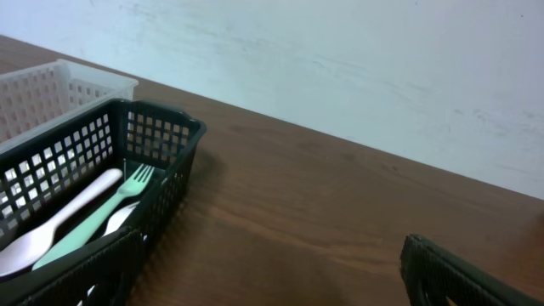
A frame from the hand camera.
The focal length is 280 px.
hey which is further back, point <416, 29> or point <456, 160> Answer: Point <456, 160>.
hey which is further back, point <201, 257> or point <107, 250> Answer: Point <201, 257>.
hey which is further back, point <490, 119> or point <69, 57> Answer: Point <69, 57>.
how far apart point <107, 250> and point <69, 57>
In mm, please. Answer: 736 mm.
Range to point <450, 261>? In mm, please. Answer: 72 mm.
